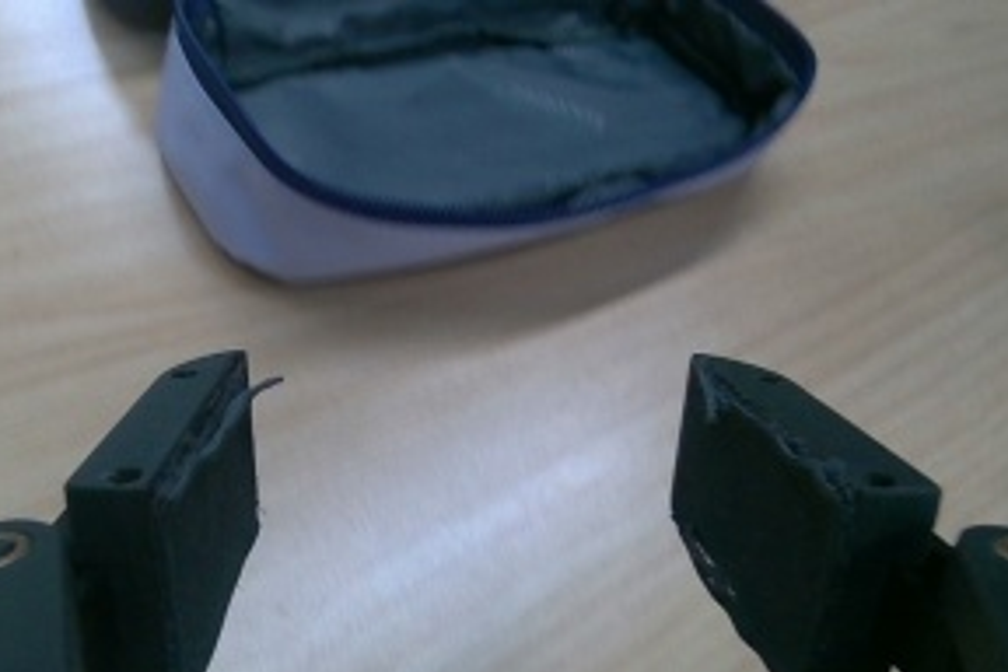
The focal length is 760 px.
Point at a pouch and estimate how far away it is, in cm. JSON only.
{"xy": [400, 131], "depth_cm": 25.6}
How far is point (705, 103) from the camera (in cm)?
29.1
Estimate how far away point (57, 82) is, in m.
0.261
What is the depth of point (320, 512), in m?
0.189
